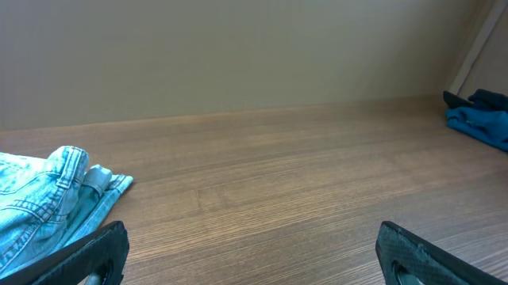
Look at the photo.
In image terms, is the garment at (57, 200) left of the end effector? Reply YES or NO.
YES
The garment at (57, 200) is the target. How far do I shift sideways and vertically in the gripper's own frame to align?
left: 8.2 inches / down: 4.0 inches
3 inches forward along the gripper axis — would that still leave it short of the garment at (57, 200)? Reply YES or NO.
YES
